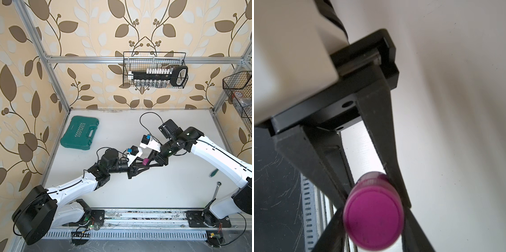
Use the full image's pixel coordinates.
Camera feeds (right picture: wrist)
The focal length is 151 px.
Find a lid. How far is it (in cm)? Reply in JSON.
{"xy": [373, 217], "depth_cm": 8.1}
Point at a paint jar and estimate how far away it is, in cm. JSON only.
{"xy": [370, 180], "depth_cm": 8.9}
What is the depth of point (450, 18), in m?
0.30
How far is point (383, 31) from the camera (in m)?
0.09
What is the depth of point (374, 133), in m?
0.10
